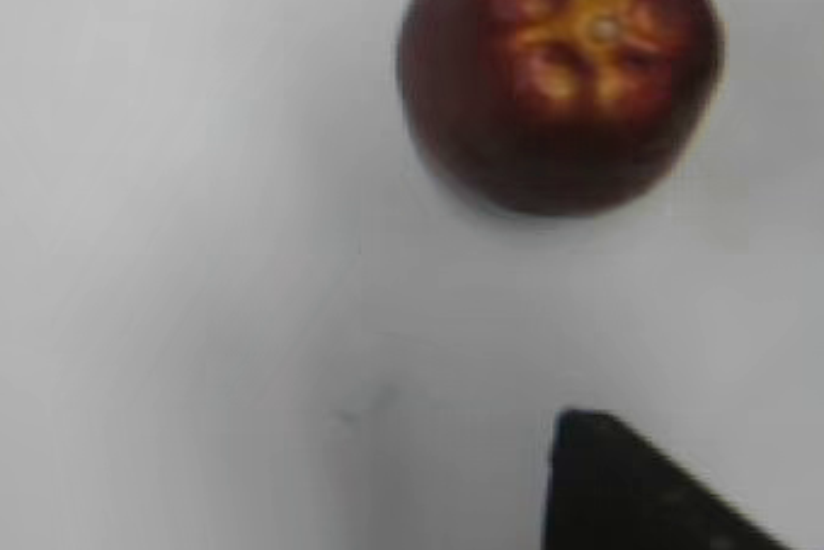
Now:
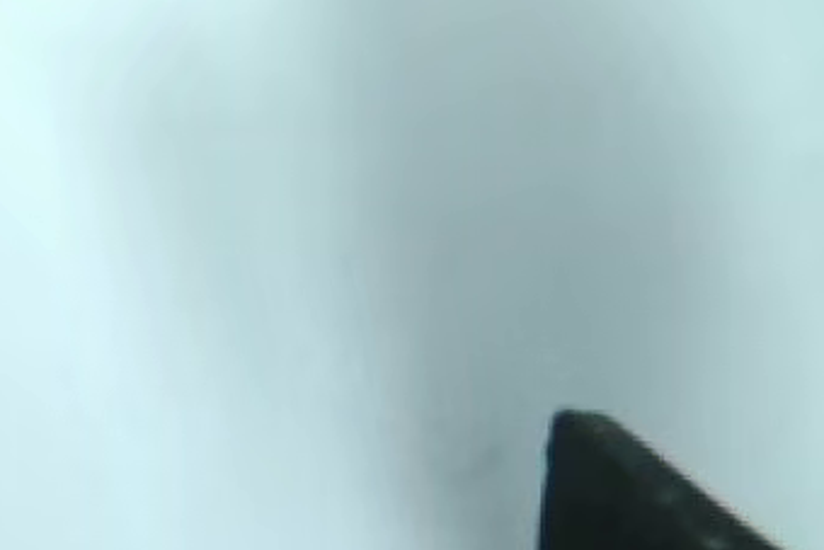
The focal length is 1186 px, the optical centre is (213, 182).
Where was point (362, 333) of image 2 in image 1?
[205, 145]
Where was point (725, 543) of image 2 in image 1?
on the gripper
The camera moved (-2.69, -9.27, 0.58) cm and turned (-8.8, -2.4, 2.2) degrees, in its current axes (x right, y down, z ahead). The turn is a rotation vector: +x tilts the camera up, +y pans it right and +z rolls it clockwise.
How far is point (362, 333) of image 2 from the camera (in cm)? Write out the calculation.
Match in image 1: (205, 145)
Lens distortion: small
With the camera's turn undone = (205, 145) rotated by (8.8, 2.4, -2.2) degrees = (250, -40)
Shift in y = -40 - 333 = -373 px
Pixels from centre = -40 - 182 = -222 px
Depth = (focal length * move down - pixels from centre * move ahead) / shift = (1186 * (-9.27) - (-222) * 0.58) / (-373) = (-10994.22 - (-128.76)) / (-373) = -10865.46 / (-373) = 29.1 cm
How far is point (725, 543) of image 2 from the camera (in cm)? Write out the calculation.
Match in image 1: it moves with the camera, so can't triangulate
Depth ~ 9.0 cm
